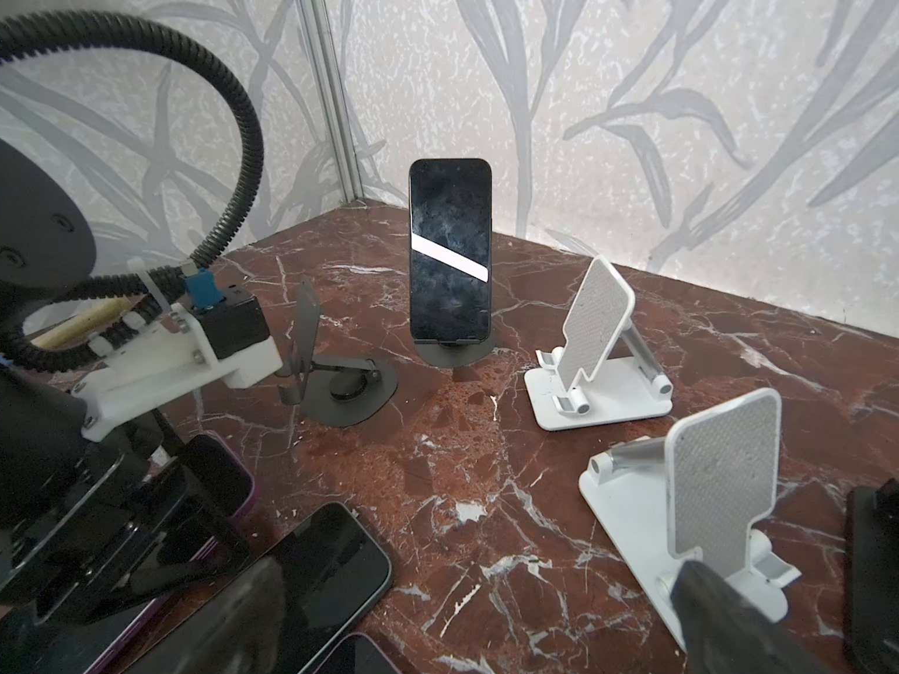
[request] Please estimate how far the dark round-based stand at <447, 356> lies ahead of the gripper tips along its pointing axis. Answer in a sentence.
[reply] The remaining forward travel before the fingers are even with the dark round-based stand at <447, 356> is 281 mm.
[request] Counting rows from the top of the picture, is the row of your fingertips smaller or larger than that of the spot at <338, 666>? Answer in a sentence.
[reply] The row number is smaller for the fingertips.
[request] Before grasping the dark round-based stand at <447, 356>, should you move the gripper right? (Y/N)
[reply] N
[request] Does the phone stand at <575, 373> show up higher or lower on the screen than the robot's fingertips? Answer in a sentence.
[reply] The phone stand at <575, 373> is higher in the picture.
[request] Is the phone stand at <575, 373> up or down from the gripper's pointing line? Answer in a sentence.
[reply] In the gripper's own frame, the vertical direction toward the phone stand at <575, 373> is down.
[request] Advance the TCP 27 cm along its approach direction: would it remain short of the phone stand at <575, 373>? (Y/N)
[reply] N
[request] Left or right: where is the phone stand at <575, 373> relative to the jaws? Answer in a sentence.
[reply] The phone stand at <575, 373> is positioned to the gripper's right.
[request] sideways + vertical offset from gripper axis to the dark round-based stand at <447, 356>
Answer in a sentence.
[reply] Aligning the claw with the dark round-based stand at <447, 356> in the tool frame takes 31 mm left and 88 mm down.
